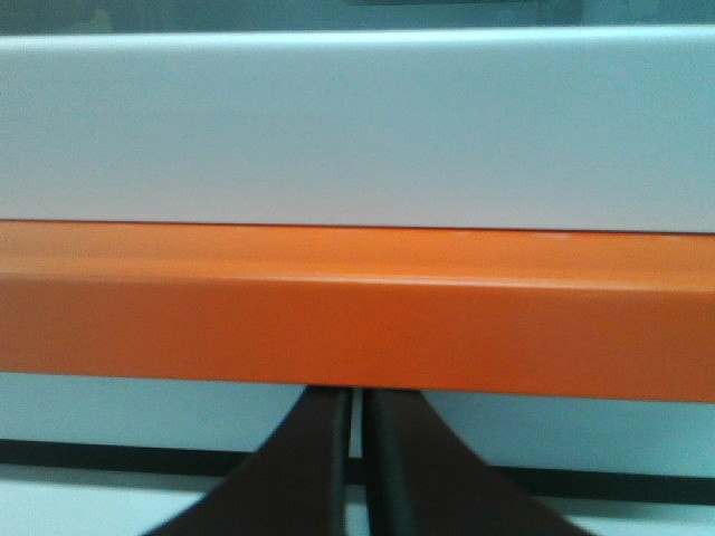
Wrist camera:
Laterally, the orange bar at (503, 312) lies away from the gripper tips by 2.2 cm to the right.
